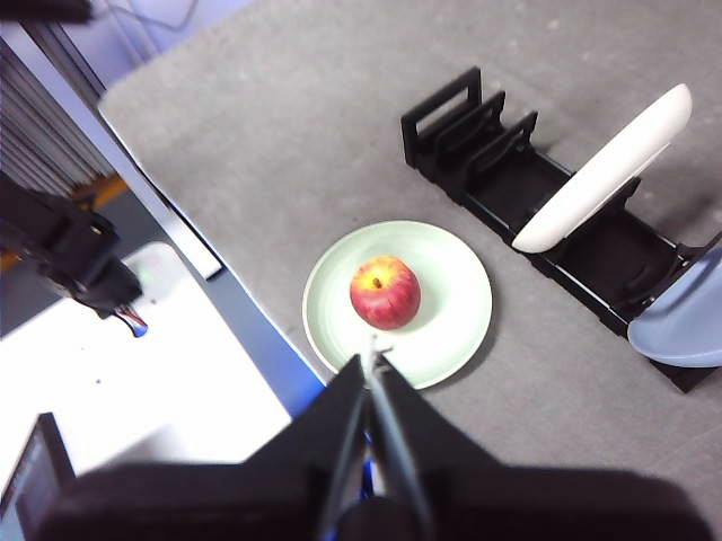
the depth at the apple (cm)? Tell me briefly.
About 49.7 cm.
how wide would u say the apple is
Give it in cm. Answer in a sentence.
I'd estimate 7.4 cm.
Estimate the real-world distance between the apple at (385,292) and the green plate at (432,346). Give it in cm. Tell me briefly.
Looks like 8.1 cm.
